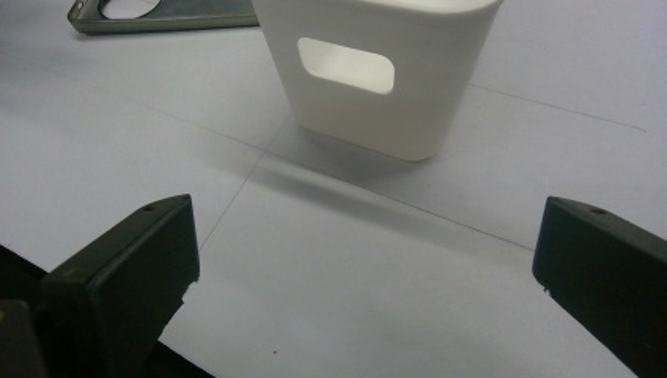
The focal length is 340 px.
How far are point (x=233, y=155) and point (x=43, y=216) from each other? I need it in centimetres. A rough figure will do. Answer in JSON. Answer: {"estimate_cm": 11}
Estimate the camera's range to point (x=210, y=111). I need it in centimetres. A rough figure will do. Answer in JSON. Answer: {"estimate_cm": 22}
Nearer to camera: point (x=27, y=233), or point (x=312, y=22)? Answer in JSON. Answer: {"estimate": "point (x=312, y=22)"}
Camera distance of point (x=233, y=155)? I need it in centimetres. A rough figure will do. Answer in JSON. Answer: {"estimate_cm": 20}
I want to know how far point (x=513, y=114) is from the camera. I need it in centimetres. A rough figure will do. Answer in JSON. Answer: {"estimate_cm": 20}
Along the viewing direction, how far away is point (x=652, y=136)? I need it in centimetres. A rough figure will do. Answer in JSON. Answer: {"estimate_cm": 19}
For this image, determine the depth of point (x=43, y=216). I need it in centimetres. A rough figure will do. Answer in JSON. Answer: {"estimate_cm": 19}
